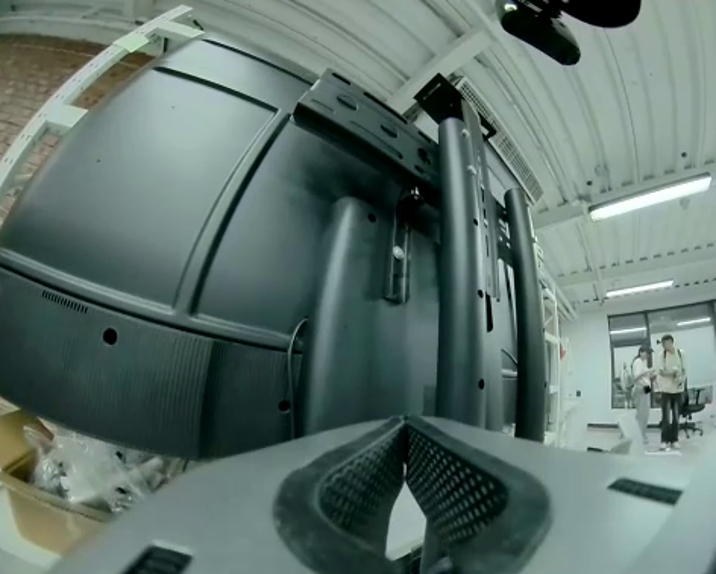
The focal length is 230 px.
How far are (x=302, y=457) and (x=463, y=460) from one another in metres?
0.054

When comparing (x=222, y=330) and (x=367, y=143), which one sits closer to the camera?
(x=222, y=330)

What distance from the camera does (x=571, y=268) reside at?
2.602 meters

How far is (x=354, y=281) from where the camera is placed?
256 millimetres

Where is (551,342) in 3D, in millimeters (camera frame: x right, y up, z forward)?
(1622, -457, 1487)

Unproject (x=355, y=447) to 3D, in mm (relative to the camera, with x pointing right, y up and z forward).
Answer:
(-3, -58, 73)

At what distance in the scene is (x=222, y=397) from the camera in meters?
0.173

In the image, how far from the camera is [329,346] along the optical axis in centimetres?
22.1

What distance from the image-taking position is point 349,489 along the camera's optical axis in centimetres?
6.2

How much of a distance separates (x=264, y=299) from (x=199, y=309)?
2.47 inches

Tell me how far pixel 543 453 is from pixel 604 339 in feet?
18.000

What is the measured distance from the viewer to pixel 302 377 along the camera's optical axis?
21.3 centimetres

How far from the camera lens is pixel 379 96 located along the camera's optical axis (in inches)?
56.49

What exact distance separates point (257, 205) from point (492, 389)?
0.441m

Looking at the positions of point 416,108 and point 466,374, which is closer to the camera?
point 466,374

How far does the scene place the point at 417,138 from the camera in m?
0.316

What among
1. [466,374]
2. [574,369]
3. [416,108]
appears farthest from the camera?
[574,369]

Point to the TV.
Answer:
(141, 216)
